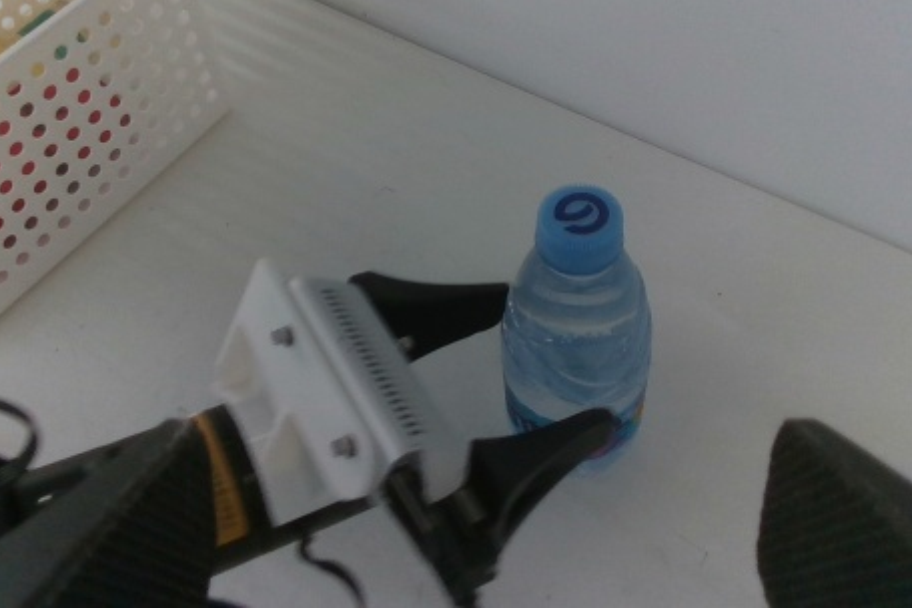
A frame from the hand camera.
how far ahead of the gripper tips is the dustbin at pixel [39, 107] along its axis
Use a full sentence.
Along the tool axis, the dustbin at pixel [39, 107] sits beyond the tool tip by 35.5 cm.
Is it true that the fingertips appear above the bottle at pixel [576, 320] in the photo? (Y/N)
N.
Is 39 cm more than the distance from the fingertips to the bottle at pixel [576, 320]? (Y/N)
Y
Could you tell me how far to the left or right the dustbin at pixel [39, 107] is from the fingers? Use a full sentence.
Laterally, the dustbin at pixel [39, 107] lies away from the gripper tips by 21.0 cm left.
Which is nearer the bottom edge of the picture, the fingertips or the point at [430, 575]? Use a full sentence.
The point at [430, 575] is nearer the bottom of the picture than the fingertips.
